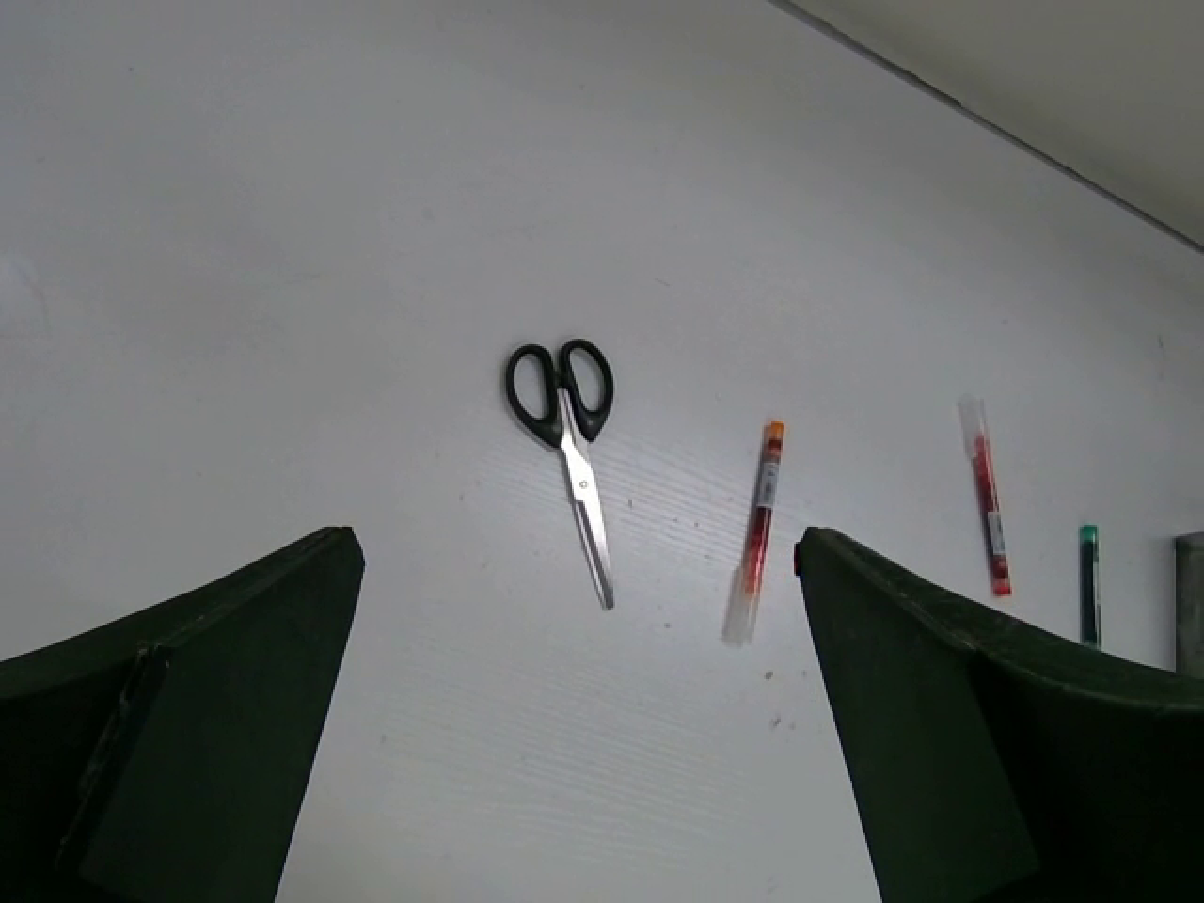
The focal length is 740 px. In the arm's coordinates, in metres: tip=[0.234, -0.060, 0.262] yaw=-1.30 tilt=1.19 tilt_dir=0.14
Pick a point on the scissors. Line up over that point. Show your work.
Scissors: pixel (570, 424)
Going straight down, the gripper lands at: (444, 623)
Offset right in the picture ≈ 0.065 m
Offset up in the picture ≈ 0.113 m
Picture right, in the arm's axes = (cos(yaw), sin(yaw)) = (cos(-1.30), sin(-1.30)) = (0.267, -0.964)
Picture up, in the arm's axes = (-sin(yaw), cos(yaw)) = (0.964, 0.267)
Move = offset right × picture right + offset up × picture up = 0.065 × (0.267, -0.964) + 0.113 × (0.964, 0.267) = (0.126, -0.032) m
Goal = tip + move = (0.234, -0.060) + (0.126, -0.032) = (0.360, -0.092) m
Distance to move = √(0.126² + (-0.032)²) = 0.130 m
Lined up already (within 0.02 m)? 0.130 ≥ 0.02, so no
